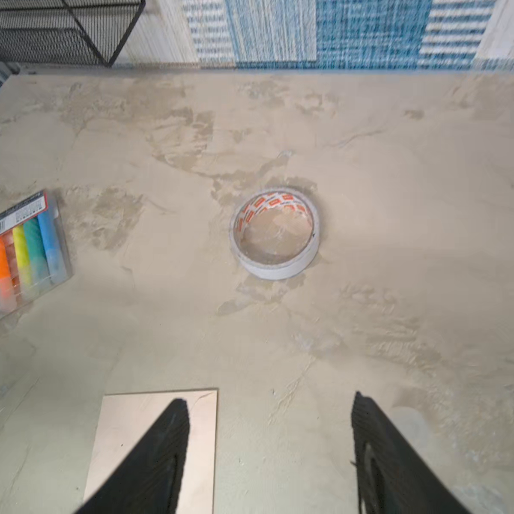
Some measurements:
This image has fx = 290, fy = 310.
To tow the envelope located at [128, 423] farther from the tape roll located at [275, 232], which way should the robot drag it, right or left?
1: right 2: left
2
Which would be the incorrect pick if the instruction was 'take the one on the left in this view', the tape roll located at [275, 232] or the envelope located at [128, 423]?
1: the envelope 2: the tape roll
2
